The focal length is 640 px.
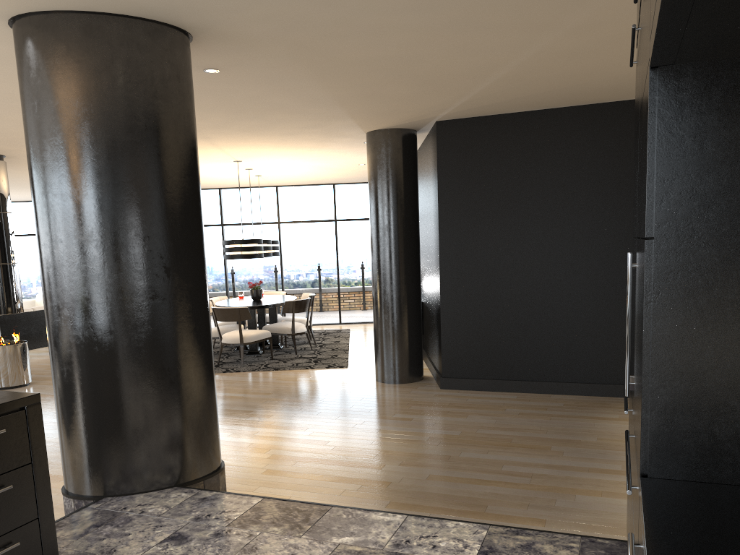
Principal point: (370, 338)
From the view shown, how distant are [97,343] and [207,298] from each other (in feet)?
2.18

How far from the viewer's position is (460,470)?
4.34 meters

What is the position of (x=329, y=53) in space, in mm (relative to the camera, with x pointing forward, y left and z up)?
(4001, 256, 1791)

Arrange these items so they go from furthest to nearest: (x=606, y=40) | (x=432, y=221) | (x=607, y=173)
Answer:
(x=432, y=221)
(x=607, y=173)
(x=606, y=40)

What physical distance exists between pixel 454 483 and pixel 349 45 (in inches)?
110

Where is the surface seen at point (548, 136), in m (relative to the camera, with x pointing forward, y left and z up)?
(6.01, -1.68, 1.91)

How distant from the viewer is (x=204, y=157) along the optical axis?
8264 mm

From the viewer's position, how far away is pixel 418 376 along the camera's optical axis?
7.15 meters

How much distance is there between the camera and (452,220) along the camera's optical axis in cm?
645

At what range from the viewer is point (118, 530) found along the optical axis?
3072 millimetres

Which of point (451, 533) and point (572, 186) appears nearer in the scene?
point (451, 533)

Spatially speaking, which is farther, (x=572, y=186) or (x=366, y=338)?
(x=366, y=338)

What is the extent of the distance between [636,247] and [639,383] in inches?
25.0

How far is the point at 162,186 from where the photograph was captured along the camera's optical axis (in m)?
3.43

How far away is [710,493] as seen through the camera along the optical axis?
48.6 inches

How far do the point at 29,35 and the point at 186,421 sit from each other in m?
2.14

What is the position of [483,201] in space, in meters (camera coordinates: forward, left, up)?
(6.31, -1.12, 1.36)

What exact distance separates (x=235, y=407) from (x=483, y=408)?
2.41m

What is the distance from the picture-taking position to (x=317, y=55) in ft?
13.2

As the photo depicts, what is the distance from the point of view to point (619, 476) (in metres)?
4.10

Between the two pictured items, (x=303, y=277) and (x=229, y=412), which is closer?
(x=229, y=412)

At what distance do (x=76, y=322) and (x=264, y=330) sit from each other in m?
5.35

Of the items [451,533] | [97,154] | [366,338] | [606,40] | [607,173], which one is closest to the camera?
[451,533]
